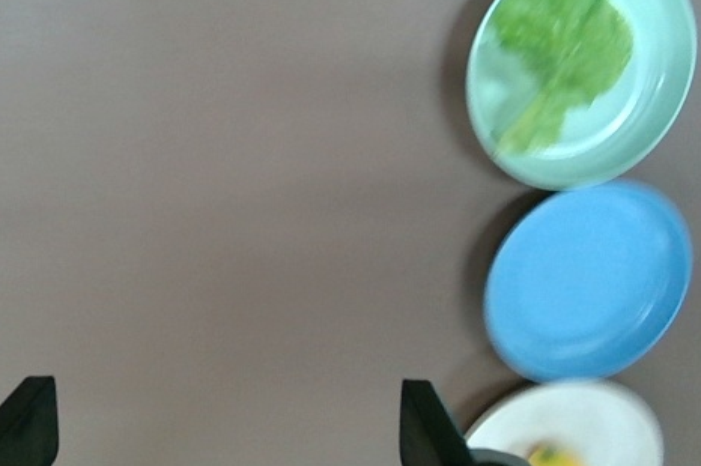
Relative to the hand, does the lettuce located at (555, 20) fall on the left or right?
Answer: Going by the photo, right.
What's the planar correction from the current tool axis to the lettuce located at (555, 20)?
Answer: Move the gripper 0.245 m right and 0.174 m up.
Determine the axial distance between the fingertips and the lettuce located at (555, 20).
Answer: Roughly 0.322 m ahead of the tips.
